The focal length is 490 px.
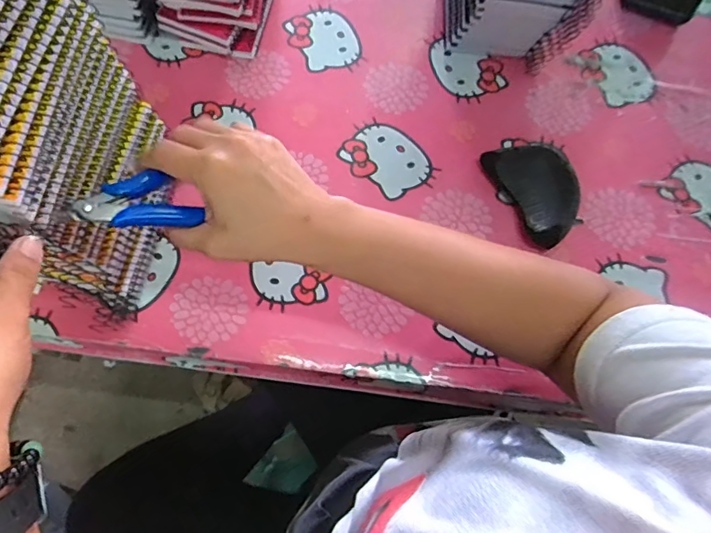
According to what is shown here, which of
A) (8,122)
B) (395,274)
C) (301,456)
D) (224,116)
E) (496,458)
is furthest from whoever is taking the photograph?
(301,456)

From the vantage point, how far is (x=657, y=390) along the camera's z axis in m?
0.266

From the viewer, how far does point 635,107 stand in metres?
0.546

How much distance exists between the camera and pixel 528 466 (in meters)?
0.250

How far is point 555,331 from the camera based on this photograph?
324mm

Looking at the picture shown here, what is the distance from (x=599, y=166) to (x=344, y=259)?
33.8 centimetres

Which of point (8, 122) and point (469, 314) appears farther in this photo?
point (469, 314)

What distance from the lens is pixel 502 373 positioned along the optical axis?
435 millimetres

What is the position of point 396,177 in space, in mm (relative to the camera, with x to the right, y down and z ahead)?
(40, -88, 488)

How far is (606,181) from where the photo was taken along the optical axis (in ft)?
1.663

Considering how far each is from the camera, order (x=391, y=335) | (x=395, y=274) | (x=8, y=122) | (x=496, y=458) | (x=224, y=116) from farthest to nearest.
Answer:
1. (x=224, y=116)
2. (x=391, y=335)
3. (x=395, y=274)
4. (x=496, y=458)
5. (x=8, y=122)

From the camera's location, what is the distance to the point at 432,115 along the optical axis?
51.2 cm

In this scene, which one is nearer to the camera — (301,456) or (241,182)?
(241,182)

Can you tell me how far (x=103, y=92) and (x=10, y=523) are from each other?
9.90 inches

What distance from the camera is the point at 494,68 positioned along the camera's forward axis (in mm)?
538

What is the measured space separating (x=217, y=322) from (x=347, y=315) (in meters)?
0.117

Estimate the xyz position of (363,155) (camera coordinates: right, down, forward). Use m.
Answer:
(0.007, -0.111, 0.489)

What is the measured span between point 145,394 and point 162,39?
3.006 feet

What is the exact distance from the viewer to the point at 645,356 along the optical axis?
0.283m

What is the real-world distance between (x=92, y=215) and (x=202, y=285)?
0.558 ft

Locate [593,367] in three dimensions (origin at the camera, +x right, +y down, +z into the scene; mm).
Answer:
(138, 59, 301)

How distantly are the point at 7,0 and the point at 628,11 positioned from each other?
25.77 inches

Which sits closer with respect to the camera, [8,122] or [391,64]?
[8,122]
